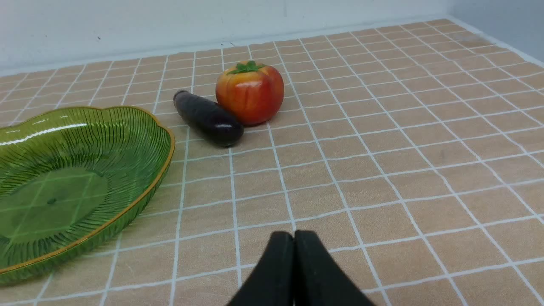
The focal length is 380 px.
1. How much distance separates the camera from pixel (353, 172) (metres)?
0.380m
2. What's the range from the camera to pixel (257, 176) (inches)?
15.2in
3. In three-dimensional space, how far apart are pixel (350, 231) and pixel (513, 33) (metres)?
0.516m
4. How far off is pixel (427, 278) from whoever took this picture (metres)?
0.273m
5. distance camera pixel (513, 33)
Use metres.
0.624m
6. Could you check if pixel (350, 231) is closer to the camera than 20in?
yep
